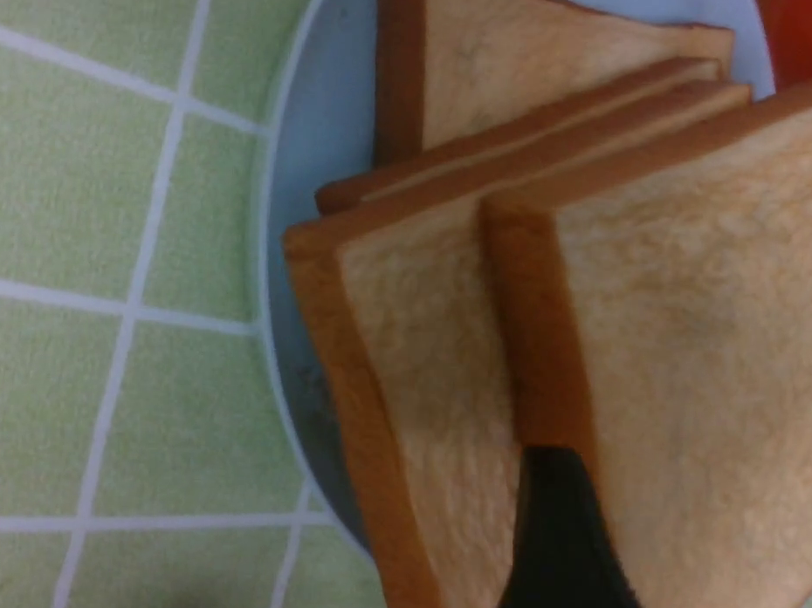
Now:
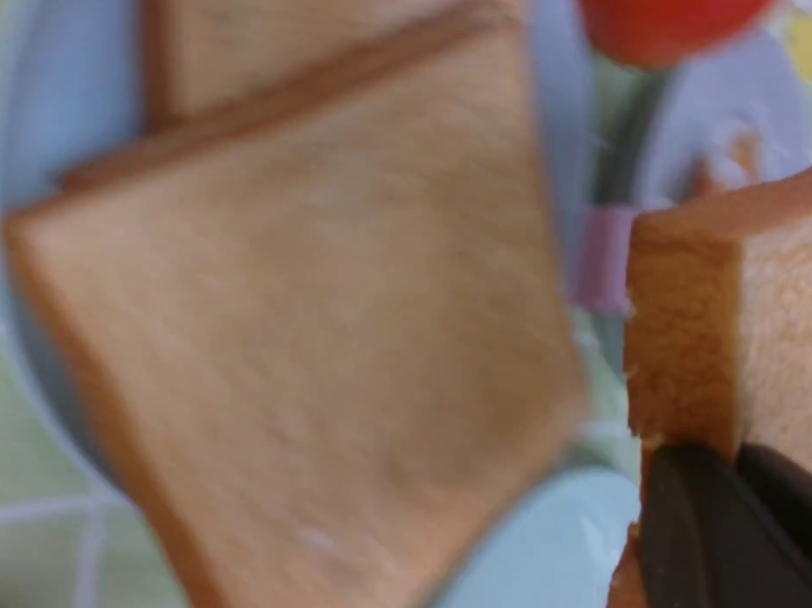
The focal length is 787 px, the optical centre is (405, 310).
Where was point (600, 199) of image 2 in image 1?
hidden
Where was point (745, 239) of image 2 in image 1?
moved
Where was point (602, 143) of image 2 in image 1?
hidden
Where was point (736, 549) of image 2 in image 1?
on the gripper
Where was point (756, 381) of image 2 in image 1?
moved
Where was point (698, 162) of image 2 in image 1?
out of view
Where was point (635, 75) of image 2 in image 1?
out of view
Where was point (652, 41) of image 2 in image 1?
out of view
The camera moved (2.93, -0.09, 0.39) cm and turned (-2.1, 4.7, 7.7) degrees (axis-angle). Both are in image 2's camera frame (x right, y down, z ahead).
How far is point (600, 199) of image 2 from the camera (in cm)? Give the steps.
In image 1: hidden, so can't triangulate
Depth by eye: about 30.3 cm
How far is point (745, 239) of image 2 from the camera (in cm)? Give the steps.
In image 1: it moved, so can't triangulate
Depth by eye: about 10.1 cm
